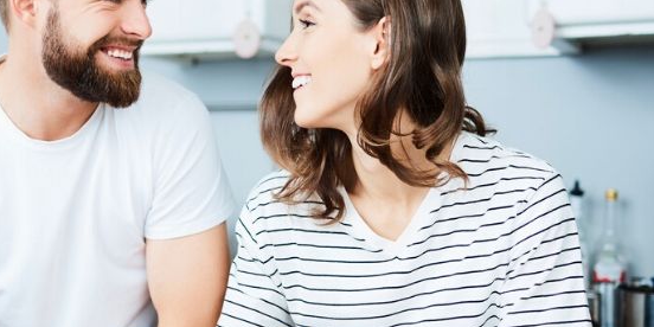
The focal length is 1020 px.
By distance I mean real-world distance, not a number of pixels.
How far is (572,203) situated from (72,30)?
1.39m

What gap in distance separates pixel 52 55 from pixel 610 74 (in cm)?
150

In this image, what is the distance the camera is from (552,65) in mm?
2673

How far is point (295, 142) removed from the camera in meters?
1.62

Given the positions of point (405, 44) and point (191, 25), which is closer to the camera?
point (405, 44)

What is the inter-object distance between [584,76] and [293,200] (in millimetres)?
1362

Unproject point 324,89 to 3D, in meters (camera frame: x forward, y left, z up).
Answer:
(1.46, 0.00, 0.11)

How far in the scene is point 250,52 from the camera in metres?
2.53

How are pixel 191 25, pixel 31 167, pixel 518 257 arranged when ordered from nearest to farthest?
pixel 518 257 → pixel 31 167 → pixel 191 25

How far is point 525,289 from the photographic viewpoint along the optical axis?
1363 millimetres

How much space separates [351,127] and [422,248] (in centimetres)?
21

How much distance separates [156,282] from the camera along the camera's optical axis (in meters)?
1.66

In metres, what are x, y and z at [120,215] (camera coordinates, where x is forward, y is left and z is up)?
(1.67, 0.34, -0.09)

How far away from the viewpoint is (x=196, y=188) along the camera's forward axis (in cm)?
169

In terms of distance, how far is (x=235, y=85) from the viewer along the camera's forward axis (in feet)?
9.82

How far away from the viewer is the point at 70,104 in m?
1.66

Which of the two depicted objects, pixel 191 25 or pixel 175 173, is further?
pixel 191 25

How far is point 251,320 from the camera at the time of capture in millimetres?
1442

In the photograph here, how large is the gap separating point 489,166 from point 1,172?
2.57 ft

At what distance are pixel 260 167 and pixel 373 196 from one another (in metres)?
1.48

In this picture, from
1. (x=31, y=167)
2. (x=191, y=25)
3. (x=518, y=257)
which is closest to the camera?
(x=518, y=257)

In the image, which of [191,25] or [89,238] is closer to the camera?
[89,238]

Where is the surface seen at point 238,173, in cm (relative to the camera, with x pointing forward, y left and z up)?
(301, 26, -3)
